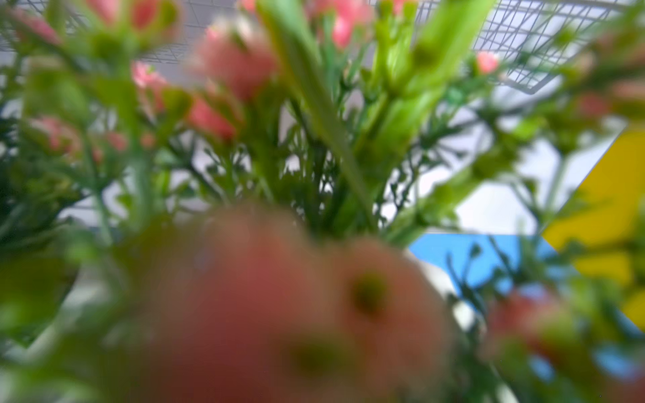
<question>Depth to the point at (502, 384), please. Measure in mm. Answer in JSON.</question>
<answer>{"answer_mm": 65}</answer>
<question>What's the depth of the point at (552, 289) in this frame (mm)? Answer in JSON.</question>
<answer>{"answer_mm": 74}</answer>
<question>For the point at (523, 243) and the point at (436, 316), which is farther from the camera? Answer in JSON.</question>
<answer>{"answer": "point at (523, 243)"}</answer>
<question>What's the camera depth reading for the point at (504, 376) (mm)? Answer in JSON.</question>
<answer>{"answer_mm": 65}</answer>
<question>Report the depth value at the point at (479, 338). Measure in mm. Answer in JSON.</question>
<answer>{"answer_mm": 75}</answer>
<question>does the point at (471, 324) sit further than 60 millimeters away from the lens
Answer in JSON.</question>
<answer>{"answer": true}</answer>
